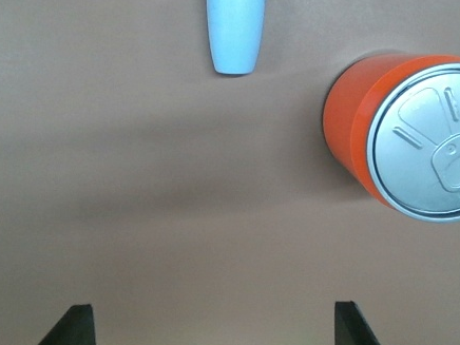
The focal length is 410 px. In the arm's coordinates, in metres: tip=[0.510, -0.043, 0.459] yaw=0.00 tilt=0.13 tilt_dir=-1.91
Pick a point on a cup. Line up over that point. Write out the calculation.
Cup: pixel (235, 10)
Going straight down, the gripper lands at: (245, 126)
Error right in the image ≈ -0.009 m
Error up in the image ≈ 0.158 m
Image right, in the arm's axes = (cos(yaw), sin(yaw)) = (cos(0.00), sin(0.00)) = (1.000, 0.000)
Image up, in the arm's axes = (-sin(yaw), cos(yaw)) = (0.000, 1.000)
Move = error right * image right + error up * image up = -0.009 * (1.000, 0.000) + 0.158 * (0.000, 1.000) = (-0.009, 0.158) m
Target = tip + move = (0.510, -0.043) + (-0.009, 0.158) = (0.501, 0.115) m
Distance to move = sqrt((-0.009)^2 + 0.158^2) = 0.158 m
Lined up already (within 0.02 m)? 0.158 >= 0.02, so no
